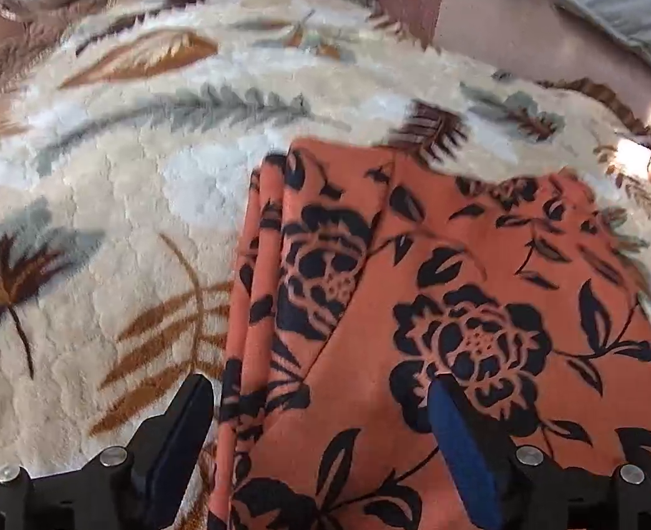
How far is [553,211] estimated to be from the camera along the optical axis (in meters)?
0.212

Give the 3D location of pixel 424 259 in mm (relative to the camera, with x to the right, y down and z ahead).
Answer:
(43, -3, 164)

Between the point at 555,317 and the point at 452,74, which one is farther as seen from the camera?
the point at 452,74

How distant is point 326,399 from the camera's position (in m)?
0.118

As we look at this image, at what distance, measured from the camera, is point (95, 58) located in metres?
0.322

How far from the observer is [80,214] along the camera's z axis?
0.649 ft

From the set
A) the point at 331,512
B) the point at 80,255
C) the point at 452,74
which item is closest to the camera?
the point at 331,512

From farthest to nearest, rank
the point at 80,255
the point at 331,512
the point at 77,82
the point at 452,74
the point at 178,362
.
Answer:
the point at 452,74 > the point at 77,82 > the point at 80,255 > the point at 178,362 > the point at 331,512

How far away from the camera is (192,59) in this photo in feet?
1.057

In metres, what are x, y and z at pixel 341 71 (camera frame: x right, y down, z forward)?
(0.016, -0.192, 0.347)

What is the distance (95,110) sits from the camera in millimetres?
265

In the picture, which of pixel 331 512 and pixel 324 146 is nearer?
pixel 331 512

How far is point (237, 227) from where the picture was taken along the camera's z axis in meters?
0.217

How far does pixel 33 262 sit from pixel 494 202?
0.266 metres

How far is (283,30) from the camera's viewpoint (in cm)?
39.1

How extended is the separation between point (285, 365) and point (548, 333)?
12.2cm

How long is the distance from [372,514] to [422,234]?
0.121 metres

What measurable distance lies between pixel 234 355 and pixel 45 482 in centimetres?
9.0

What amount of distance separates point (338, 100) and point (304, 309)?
244 millimetres

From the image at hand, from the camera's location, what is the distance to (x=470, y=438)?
8.0 centimetres

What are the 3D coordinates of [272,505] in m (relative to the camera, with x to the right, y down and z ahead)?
(-0.015, 0.070, 0.095)

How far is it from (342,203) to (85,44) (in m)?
0.417
